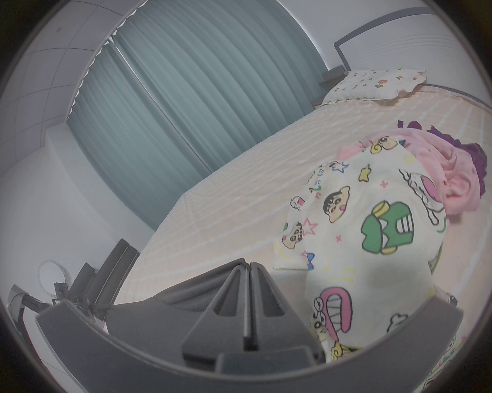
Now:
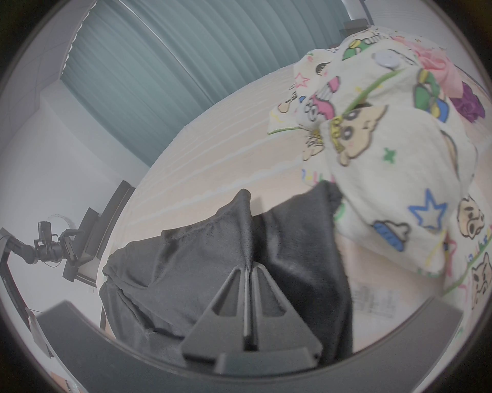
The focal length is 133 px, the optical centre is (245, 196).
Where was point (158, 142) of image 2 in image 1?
[158, 204]
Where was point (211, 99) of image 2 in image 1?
[208, 166]
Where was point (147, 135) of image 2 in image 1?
[147, 197]
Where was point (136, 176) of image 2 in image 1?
[136, 236]
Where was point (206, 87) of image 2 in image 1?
[204, 155]
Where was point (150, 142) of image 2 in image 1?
[151, 204]
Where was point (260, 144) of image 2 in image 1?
hidden
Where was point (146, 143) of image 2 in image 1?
[147, 204]
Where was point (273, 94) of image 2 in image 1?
[271, 188]
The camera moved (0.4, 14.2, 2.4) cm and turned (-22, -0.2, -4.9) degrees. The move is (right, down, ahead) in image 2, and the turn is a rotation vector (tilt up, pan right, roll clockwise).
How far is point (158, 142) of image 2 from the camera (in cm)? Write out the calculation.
In image 1: (158, 204)
Lens distortion: too large to triangulate
Depth by eye ≈ 170.6 cm
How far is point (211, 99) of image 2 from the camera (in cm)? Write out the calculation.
In image 1: (208, 166)
Lens distortion: too large to triangulate
Depth by eye ≈ 122.3 cm
